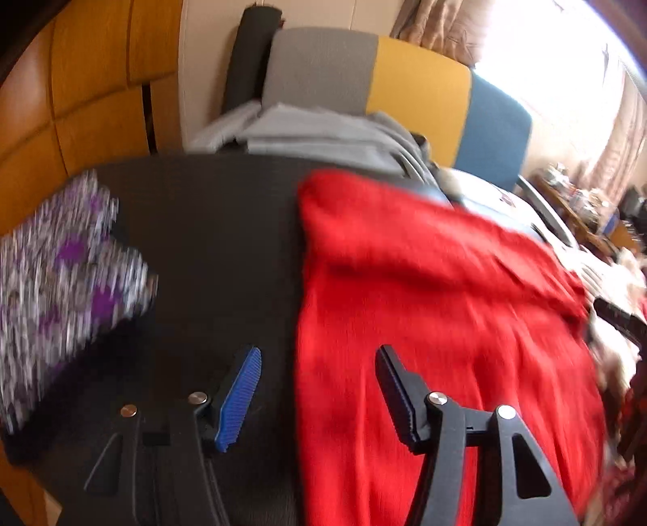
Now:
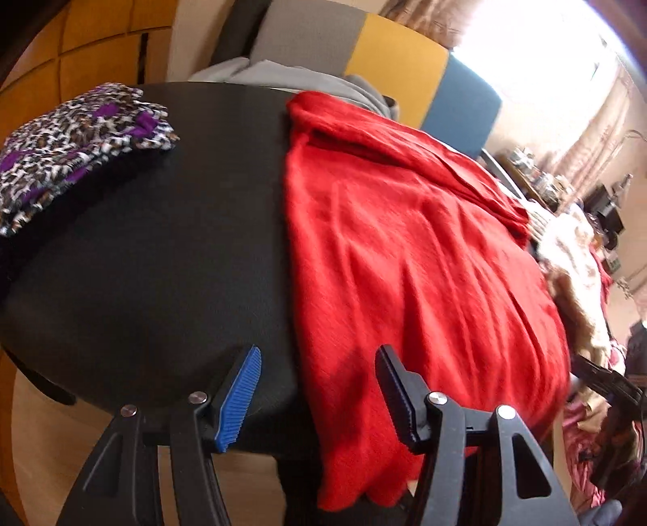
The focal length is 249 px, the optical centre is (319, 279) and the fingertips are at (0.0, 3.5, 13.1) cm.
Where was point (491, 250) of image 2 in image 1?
[545, 386]
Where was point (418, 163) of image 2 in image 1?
[473, 282]
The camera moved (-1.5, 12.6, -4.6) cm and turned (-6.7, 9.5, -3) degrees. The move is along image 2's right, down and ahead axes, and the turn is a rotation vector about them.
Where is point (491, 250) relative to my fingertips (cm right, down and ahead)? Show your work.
Match in image 1: (545, 386)
Lens distortion: too large to triangulate
Depth: about 23.5 cm
Right of the camera: about 19.7 cm
Down from the camera: about -3.3 cm
From the fingertips = (right, down, depth) - fingertips = (19.7, -3.3, 23.5) - (0.0, 3.5, 13.1) = (19.7, -6.8, 10.4) cm
Between the fingers? no
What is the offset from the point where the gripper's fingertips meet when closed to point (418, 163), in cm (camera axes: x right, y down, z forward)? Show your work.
Match in image 1: (473, 282)
Lens distortion: too large to triangulate
Depth: about 26.7 cm
Right of the camera: about 12.3 cm
Down from the camera: about -14.3 cm
From the fingertips = (right, down, depth) - fingertips = (12.3, -14.3, 26.7) - (0.0, 3.5, 13.1) = (12.3, -17.8, 13.6) cm
Between the fingers? no
